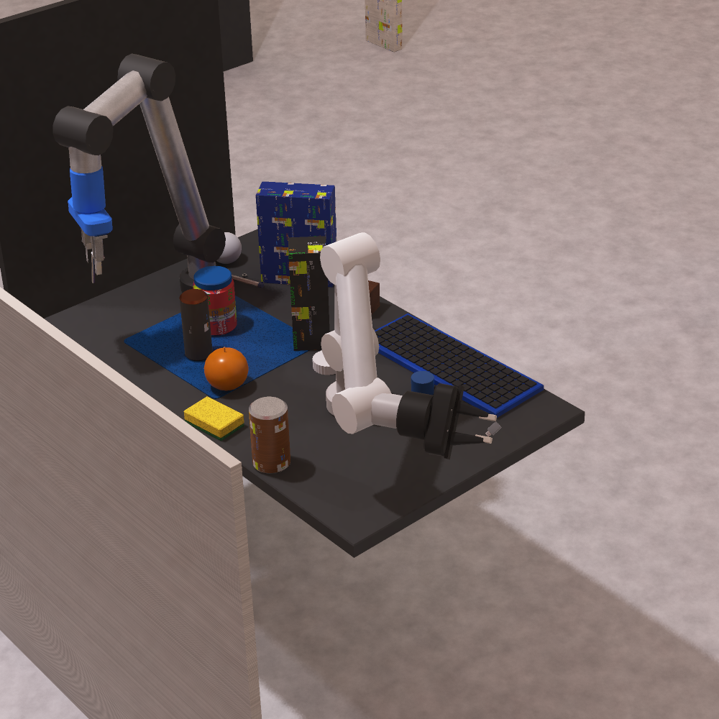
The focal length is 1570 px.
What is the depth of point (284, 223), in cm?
316.3
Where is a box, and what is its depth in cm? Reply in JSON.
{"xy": [291, 220], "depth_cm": 315.5}
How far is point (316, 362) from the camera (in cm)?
295.8
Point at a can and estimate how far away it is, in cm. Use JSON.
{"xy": [195, 324], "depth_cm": 295.4}
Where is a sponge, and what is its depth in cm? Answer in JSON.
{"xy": [213, 418], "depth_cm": 280.0}
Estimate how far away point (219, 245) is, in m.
3.166
